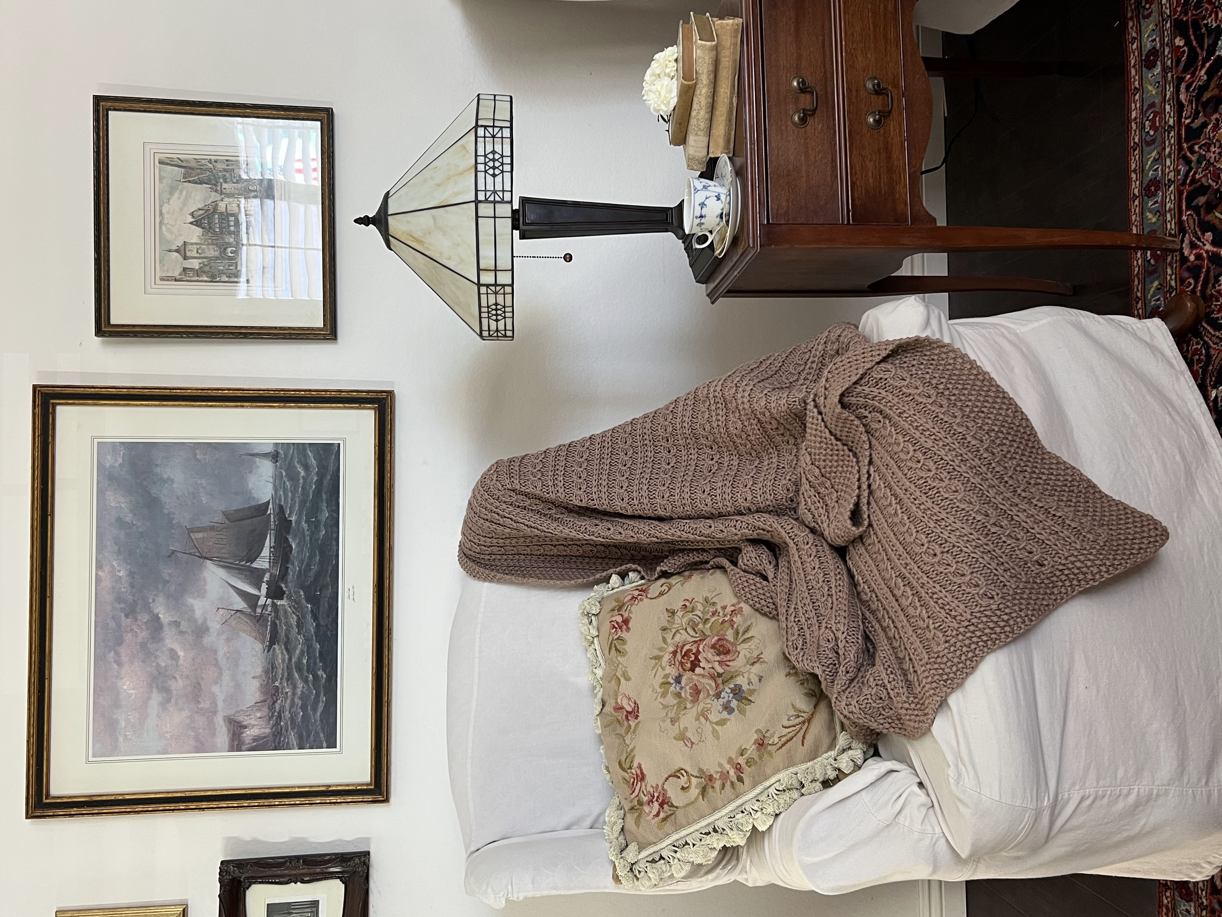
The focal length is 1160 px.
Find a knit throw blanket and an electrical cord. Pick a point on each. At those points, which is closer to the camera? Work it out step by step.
Knit throw blanket: at (830, 516), depth ≈ 158.3 cm
Electrical cord: at (963, 129), depth ≈ 234.4 cm
Compare the depths: 158.3 < 234.4
Closer to the camera: knit throw blanket
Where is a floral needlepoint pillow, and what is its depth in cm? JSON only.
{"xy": [700, 721], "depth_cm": 168.6}
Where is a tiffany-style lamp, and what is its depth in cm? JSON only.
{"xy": [485, 218], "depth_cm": 171.9}
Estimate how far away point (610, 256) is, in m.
2.24
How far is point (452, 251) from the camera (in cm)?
177.2
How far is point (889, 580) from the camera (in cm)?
153.3
